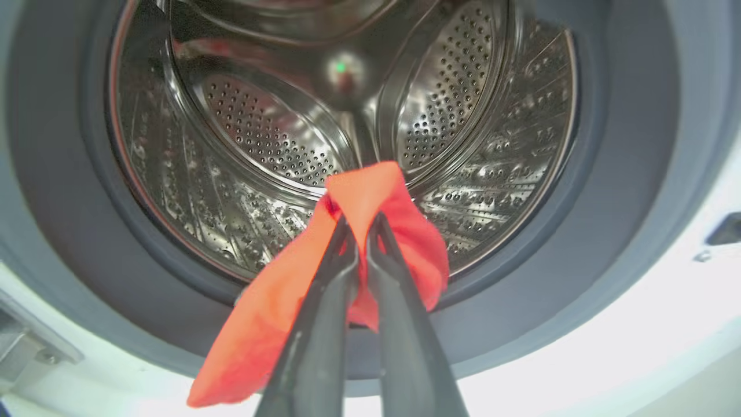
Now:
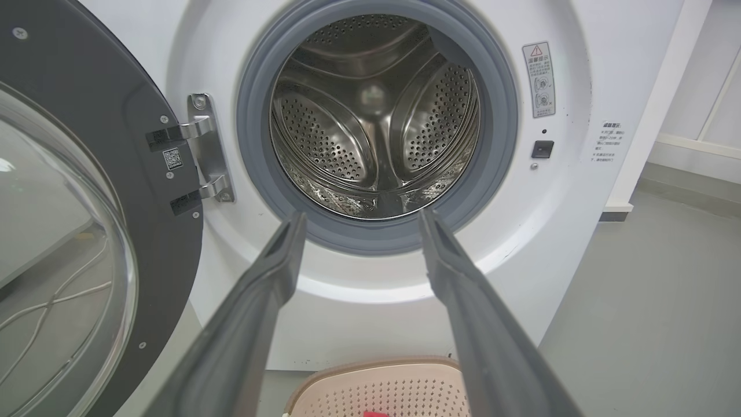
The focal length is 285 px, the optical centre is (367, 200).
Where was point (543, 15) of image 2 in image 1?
out of view
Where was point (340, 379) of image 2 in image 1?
out of view
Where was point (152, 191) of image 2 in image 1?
out of view
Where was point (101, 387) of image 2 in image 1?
out of view
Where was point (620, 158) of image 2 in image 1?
out of view
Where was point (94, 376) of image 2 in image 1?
out of view
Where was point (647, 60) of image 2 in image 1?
out of view
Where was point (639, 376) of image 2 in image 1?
out of view
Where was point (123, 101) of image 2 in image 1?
out of view
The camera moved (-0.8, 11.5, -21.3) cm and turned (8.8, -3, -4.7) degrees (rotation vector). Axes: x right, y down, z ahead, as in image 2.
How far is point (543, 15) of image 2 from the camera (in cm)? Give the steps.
Match in image 1: out of view, so can't triangulate
Depth ≈ 27.1 cm
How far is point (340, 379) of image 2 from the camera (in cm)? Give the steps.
Match in image 1: out of view, so can't triangulate
Depth ≈ 43.5 cm
